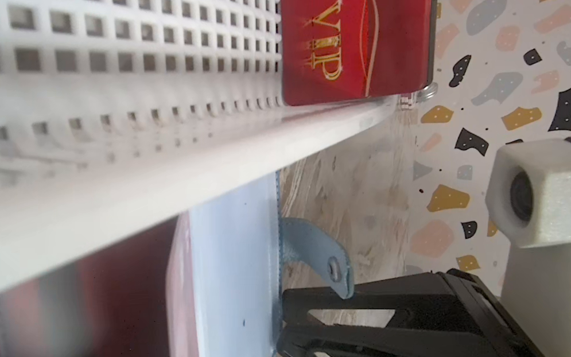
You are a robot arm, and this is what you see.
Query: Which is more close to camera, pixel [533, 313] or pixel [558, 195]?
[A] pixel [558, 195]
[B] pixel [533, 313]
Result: [A] pixel [558, 195]
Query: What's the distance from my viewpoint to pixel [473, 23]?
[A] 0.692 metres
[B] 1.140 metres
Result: [A] 0.692 metres
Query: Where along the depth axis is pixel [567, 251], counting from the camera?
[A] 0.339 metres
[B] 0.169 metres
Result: [B] 0.169 metres
